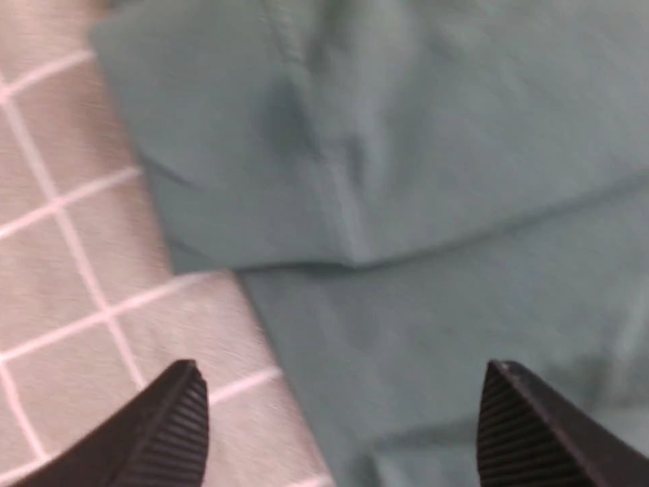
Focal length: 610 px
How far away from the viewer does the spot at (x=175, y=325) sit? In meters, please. 0.205 m
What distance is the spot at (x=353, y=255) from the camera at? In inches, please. 7.5 in
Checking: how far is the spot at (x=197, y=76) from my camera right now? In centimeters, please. 18.7 cm
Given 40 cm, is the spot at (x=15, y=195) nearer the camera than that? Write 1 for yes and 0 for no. 1
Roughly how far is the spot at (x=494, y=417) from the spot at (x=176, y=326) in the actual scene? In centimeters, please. 12.6 cm
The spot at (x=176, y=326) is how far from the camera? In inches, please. 8.1 in
